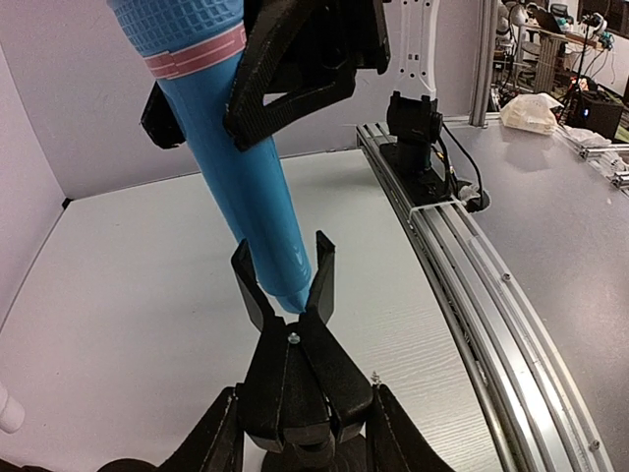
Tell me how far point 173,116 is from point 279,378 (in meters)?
0.098

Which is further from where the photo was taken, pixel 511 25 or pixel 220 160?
pixel 511 25

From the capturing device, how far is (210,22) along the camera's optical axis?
8.2 centimetres

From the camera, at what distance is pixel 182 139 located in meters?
0.122

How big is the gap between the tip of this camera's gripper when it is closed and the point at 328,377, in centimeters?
1.4

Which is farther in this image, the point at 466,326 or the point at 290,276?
the point at 466,326

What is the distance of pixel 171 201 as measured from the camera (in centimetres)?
62.2

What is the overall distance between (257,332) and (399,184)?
1.132ft

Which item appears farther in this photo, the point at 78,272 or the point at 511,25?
the point at 511,25

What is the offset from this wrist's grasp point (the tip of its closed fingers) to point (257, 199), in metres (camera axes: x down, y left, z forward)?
(-0.065, 0.019, 0.042)

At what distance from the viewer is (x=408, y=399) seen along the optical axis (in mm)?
303

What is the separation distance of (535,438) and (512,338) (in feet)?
0.394

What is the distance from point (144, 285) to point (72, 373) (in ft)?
0.567

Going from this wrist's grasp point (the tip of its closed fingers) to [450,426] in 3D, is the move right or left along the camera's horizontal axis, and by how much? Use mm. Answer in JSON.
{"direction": "right", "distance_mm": 145}

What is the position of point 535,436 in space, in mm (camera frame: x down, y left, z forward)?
(206, -230, 236)

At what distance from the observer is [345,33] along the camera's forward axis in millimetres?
138

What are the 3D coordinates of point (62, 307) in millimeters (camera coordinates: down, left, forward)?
(125, 394, 436)

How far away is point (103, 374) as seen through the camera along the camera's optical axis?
0.348 m

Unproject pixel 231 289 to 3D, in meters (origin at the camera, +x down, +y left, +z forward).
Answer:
(0.080, 0.100, 0.442)

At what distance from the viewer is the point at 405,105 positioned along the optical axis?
48.7 centimetres

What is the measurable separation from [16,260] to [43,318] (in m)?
0.200

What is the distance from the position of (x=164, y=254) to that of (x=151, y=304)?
0.333 feet

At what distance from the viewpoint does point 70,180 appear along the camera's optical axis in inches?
27.34

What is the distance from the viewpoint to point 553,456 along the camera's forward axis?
21.1 centimetres

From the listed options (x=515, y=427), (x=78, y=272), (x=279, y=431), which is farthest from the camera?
(x=78, y=272)

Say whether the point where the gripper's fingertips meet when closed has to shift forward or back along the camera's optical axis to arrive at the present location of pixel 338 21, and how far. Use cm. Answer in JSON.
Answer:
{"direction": "forward", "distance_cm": 3.6}

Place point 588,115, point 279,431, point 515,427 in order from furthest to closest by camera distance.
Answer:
point 588,115, point 515,427, point 279,431
